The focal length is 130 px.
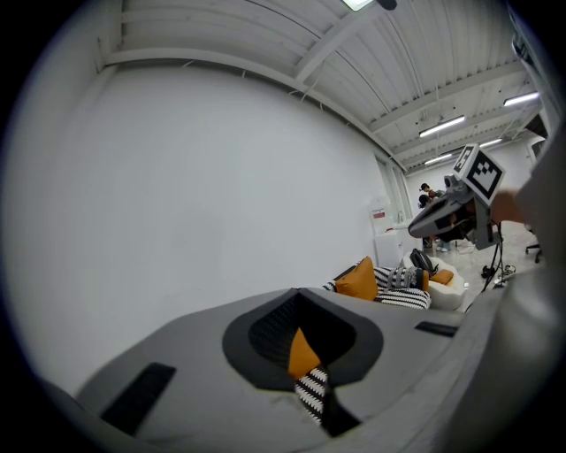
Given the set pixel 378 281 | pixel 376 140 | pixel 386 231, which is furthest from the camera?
pixel 376 140

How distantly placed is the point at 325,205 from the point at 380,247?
94.8cm

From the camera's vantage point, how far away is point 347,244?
1209 mm

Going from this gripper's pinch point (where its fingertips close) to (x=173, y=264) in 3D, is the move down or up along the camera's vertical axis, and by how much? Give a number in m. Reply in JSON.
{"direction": "down", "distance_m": 0.139}

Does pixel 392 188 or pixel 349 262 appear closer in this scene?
pixel 349 262

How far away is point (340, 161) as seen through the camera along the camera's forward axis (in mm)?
1418

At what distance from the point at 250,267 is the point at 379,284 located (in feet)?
3.719

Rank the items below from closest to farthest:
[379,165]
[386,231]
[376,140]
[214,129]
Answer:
[214,129] → [386,231] → [376,140] → [379,165]

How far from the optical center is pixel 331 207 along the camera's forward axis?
1162 mm

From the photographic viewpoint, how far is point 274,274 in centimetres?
76.9

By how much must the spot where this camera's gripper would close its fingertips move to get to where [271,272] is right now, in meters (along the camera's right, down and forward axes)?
(-0.115, 0.239, 0.649)

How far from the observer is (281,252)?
2.691 ft

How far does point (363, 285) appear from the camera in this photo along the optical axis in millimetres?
835

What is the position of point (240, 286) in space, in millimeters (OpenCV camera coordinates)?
(-258, 340, 651)

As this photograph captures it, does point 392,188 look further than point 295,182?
Yes

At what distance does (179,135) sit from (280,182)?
2.353 feet

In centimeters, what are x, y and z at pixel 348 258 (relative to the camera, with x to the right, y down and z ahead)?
(57.5, 34.4, 119.4)

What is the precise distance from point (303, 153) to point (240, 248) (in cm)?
94.1

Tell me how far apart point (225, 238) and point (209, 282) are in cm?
23.9

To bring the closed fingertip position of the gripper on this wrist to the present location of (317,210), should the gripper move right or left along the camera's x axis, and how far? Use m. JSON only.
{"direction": "right", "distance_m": 0.226}

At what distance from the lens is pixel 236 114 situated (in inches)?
31.28

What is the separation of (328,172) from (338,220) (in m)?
0.479

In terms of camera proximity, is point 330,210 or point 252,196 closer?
point 252,196

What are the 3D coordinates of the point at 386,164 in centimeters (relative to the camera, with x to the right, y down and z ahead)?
(274.1, -167.2, 309.7)

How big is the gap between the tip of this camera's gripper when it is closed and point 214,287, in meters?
0.663

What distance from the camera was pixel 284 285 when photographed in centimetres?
79.0

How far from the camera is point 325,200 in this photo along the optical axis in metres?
1.137
